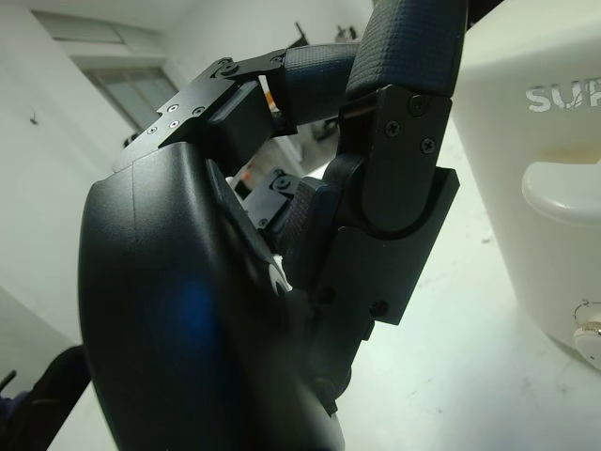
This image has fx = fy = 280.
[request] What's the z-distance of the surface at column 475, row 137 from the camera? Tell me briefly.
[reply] Somewhere near 0.099 metres.
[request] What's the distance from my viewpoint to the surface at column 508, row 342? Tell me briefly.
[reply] Roughly 0.161 metres from the viewpoint.
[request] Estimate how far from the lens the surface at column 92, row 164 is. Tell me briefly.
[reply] Estimated at 1.809 metres.
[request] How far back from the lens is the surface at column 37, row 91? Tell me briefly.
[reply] I'd say 1.653 metres.
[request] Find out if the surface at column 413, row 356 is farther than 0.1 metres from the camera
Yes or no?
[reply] Yes.
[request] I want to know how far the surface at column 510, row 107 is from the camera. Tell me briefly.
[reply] The surface at column 510, row 107 sits about 0.081 metres away.
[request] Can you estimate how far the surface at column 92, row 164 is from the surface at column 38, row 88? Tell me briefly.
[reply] About 0.528 metres apart.
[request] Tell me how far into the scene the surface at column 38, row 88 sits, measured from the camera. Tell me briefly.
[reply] It's 1.663 metres away.
